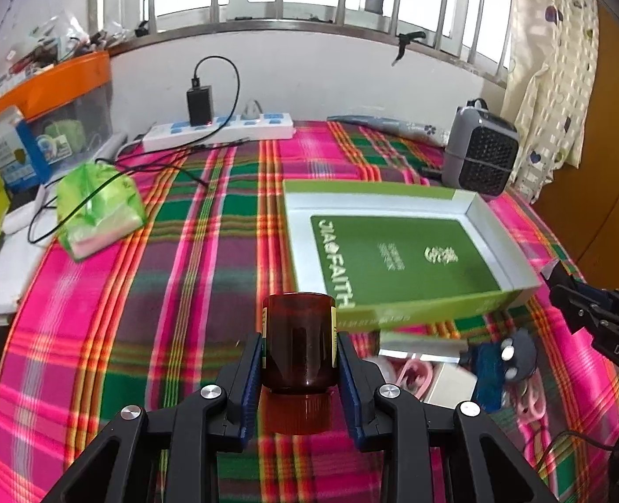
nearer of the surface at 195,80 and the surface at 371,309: surface at 371,309
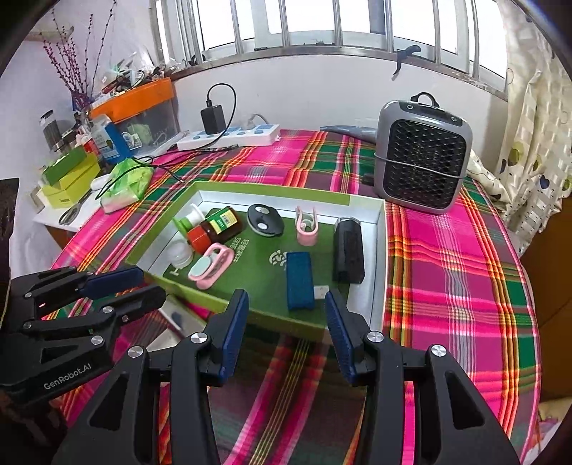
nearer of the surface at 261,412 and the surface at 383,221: surface at 261,412
